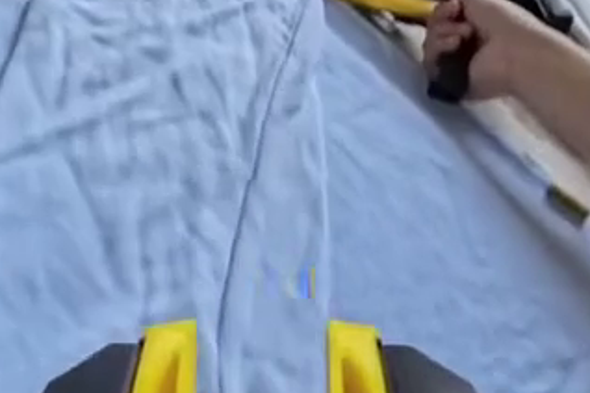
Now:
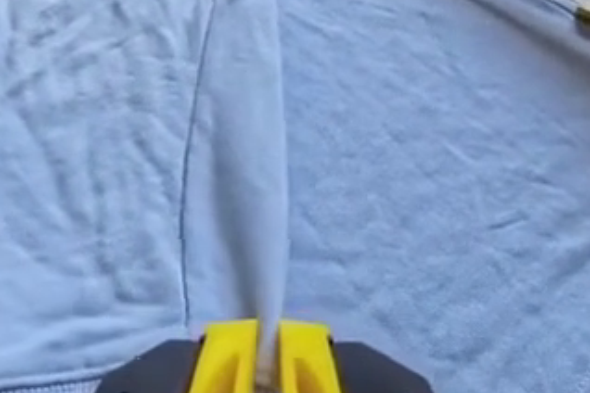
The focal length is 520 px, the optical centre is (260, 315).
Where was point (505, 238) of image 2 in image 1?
[490, 377]
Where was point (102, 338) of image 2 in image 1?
out of view
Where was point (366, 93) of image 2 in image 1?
[392, 231]
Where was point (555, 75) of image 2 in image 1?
[532, 241]
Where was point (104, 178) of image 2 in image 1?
[154, 253]
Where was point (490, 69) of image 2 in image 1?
[486, 228]
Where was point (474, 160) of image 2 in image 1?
[470, 308]
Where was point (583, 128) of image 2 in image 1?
[550, 292]
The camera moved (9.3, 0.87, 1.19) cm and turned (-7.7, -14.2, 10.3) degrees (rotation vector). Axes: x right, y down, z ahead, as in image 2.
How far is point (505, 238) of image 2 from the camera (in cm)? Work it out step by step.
Match in image 1: (490, 377)
Lens distortion: too large to triangulate
Depth: about 26.2 cm
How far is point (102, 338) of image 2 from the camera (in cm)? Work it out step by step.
Match in image 1: out of view, so can't triangulate
Depth: about 23.4 cm
